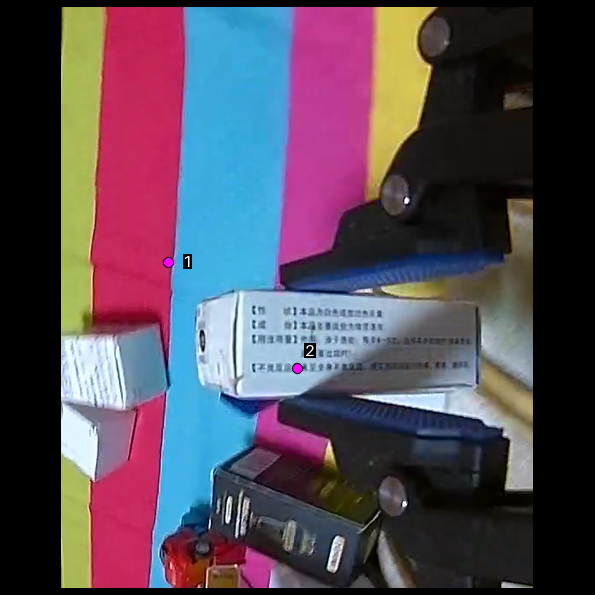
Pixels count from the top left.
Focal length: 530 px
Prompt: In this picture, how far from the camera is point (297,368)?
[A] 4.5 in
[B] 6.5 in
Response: A

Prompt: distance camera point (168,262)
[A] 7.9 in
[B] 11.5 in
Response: B

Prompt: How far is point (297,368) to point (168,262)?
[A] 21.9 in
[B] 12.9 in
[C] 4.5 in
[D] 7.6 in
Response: D

